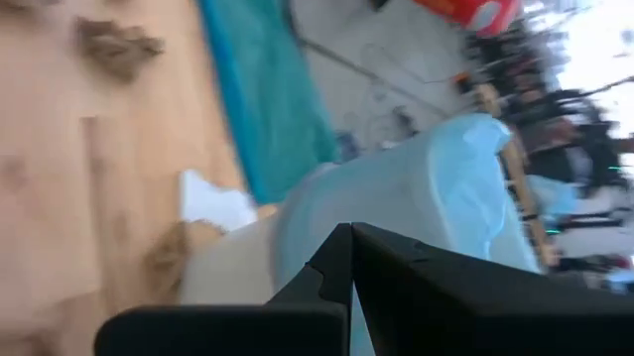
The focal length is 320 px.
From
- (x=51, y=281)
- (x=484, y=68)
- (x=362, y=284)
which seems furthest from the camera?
(x=484, y=68)

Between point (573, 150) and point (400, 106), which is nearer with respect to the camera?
point (573, 150)

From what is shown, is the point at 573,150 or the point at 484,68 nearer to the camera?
the point at 573,150

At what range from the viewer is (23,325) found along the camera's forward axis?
0.781ft

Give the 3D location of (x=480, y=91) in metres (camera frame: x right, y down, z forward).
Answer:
(1.099, -0.579, 2.137)

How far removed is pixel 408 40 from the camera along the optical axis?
433.5 cm

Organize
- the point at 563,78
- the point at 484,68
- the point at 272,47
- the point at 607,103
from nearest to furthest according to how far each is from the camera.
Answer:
1. the point at 272,47
2. the point at 607,103
3. the point at 563,78
4. the point at 484,68

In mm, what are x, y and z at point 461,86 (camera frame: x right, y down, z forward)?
(2259, -1422, 4972)

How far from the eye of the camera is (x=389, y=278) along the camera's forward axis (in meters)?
0.067

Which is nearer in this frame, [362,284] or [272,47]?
[362,284]

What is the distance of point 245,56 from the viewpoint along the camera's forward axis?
509 mm

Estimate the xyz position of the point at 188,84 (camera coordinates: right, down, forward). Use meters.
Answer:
(-0.168, -0.122, 0.419)

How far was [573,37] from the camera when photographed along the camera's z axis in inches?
137.28

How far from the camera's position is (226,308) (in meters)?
0.038

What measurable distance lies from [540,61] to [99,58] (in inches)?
179.05

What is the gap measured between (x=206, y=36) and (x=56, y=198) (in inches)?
11.96

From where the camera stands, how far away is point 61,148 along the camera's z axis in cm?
29.1

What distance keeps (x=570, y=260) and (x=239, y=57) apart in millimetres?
2563

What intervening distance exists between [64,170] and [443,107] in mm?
4778

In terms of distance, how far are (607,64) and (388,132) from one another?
96.54 inches

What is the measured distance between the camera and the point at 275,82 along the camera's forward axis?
0.531 meters

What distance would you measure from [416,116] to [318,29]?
1636 millimetres

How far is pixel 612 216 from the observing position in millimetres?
2103
